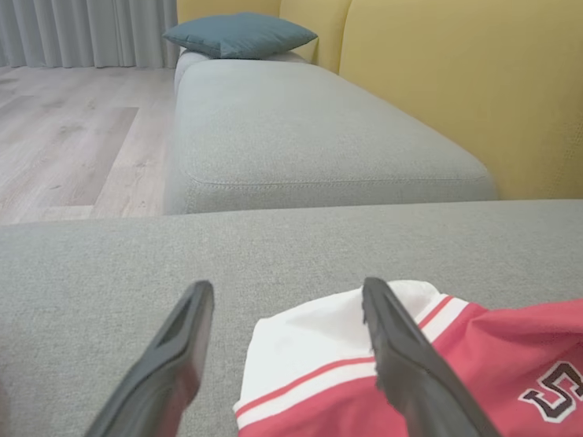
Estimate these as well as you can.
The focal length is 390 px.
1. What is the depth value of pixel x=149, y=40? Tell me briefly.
The range from the camera to pixel x=149, y=40 is 3.34 m.
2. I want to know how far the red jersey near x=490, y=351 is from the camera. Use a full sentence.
Relative to the camera, the red jersey near x=490, y=351 sits at a depth of 0.19 m.
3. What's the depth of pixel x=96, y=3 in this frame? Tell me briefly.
Looking through the camera, pixel x=96, y=3 is about 3.13 m away.
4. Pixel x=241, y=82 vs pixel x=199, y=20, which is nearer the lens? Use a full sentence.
Of pixel x=199, y=20 and pixel x=241, y=82, the one nearer the lens is pixel x=241, y=82.
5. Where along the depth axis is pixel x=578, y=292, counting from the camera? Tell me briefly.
Judging by eye, pixel x=578, y=292 is 0.29 m from the camera.
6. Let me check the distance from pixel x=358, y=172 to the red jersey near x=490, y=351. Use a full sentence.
The red jersey near x=490, y=351 lies at a distance from pixel x=358, y=172 of about 0.44 m.
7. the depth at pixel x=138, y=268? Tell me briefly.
In camera coordinates, pixel x=138, y=268 has a depth of 0.30 m.
